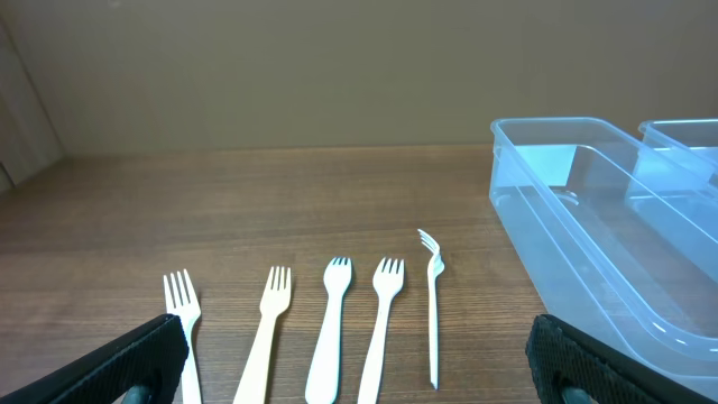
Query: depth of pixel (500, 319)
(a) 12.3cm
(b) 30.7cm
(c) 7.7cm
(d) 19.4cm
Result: (b) 30.7cm
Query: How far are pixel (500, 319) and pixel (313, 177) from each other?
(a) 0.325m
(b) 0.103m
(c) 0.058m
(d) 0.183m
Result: (a) 0.325m
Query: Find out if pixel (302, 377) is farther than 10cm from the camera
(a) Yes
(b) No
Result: (a) Yes
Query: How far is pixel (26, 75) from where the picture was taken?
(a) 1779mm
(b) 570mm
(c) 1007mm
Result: (b) 570mm
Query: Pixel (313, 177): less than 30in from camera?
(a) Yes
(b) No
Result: (a) Yes
